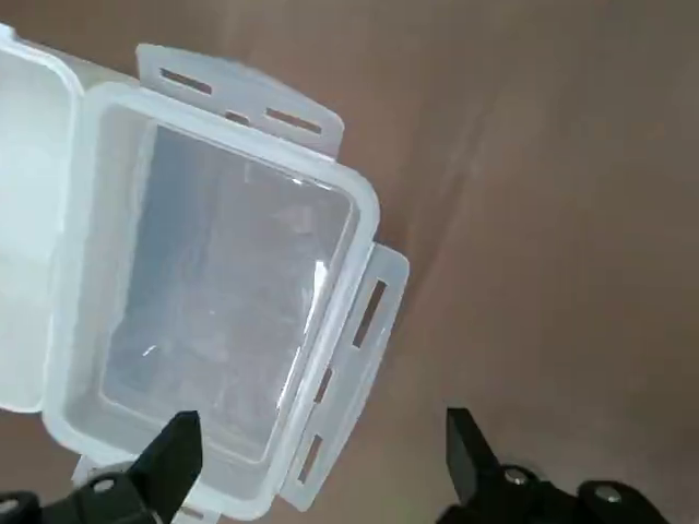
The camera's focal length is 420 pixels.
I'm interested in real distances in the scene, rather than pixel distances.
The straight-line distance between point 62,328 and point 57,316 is 8 mm.
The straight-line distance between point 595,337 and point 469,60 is 239 mm.
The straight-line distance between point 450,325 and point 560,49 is 210 mm.
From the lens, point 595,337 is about 342 mm away.
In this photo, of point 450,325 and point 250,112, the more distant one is point 450,325.
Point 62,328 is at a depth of 249 mm.
